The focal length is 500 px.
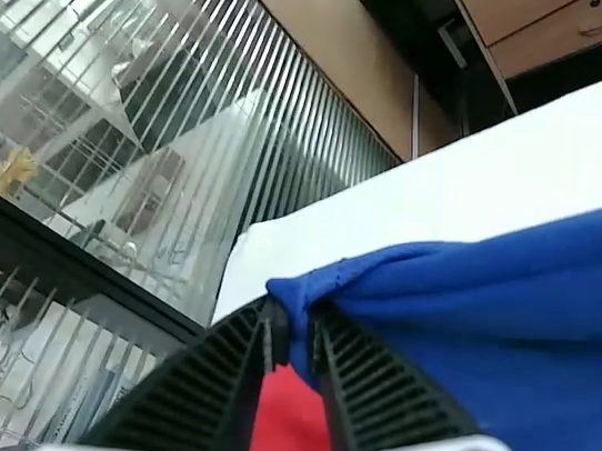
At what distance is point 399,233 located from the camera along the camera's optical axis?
581 mm

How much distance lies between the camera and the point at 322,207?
2.344ft

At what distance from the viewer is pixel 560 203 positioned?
0.466m

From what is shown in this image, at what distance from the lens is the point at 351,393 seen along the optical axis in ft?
0.306

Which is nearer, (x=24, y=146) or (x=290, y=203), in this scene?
(x=24, y=146)

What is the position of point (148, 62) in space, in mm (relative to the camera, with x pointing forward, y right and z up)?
(883, -264, 282)

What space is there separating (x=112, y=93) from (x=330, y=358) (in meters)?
0.799

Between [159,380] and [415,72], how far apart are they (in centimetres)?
186.9

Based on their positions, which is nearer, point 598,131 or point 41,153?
point 598,131

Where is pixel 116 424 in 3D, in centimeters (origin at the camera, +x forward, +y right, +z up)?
(8.4, -3.0, -3.3)

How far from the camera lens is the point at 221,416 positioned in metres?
0.089

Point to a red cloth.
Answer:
(288, 441)

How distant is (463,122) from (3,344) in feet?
5.568

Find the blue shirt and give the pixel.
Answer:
(499,324)

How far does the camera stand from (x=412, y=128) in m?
1.614

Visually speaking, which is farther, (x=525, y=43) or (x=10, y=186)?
(x=525, y=43)

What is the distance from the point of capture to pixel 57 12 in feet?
2.527

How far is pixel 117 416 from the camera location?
0.085 metres

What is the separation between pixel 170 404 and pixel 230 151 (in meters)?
0.895
